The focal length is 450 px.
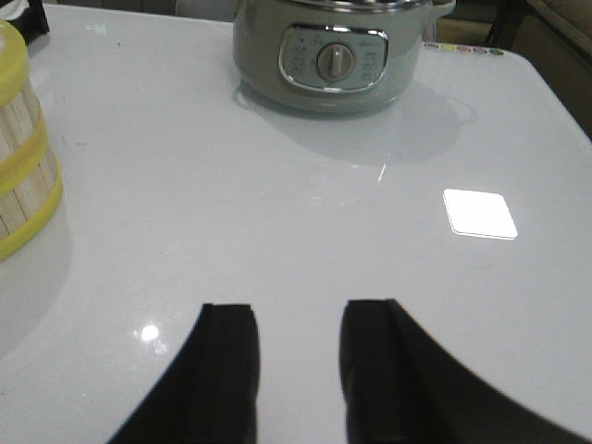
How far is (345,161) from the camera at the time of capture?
1.676 feet

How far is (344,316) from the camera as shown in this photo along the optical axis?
11.5 cm

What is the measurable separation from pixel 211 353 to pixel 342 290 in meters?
0.279

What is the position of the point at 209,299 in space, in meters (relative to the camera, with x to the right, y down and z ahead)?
(-0.065, 0.068, 0.355)

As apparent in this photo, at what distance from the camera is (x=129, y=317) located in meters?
0.339

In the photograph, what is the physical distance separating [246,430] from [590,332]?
38.2 cm

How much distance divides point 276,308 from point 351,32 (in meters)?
0.308

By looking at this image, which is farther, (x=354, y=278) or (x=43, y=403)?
(x=354, y=278)

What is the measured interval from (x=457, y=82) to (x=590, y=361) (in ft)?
1.515

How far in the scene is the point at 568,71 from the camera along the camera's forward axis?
1.296m

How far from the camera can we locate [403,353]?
0.095 meters

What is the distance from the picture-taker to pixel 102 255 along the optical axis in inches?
15.03

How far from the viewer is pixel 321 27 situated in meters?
0.486

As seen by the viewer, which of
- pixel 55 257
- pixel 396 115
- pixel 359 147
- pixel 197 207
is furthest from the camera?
pixel 396 115

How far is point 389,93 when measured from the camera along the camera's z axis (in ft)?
1.854

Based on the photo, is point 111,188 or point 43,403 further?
point 111,188

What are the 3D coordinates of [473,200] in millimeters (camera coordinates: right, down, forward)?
(187, -11, 476)

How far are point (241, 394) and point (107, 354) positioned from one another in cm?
26.9

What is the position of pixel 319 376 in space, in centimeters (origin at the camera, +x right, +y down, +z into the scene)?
(1.8, 11.3, 31.2)

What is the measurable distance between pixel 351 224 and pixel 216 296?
0.145 m

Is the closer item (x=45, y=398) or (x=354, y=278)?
(x=45, y=398)

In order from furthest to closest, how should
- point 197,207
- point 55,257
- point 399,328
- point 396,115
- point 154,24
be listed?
point 154,24
point 396,115
point 197,207
point 55,257
point 399,328

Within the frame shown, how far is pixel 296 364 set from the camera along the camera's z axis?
317mm
